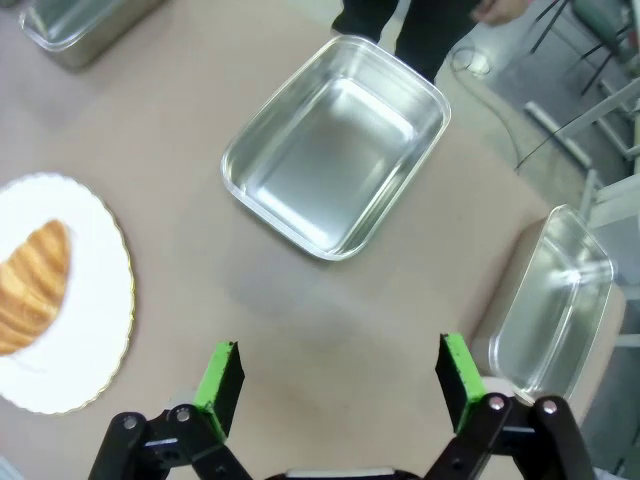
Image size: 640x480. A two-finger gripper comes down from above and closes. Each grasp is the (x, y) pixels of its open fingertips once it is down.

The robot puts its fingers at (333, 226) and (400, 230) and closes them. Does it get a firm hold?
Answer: No

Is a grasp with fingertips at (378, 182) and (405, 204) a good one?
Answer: Yes

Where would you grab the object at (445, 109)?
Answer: [[268, 84], [316, 112]]

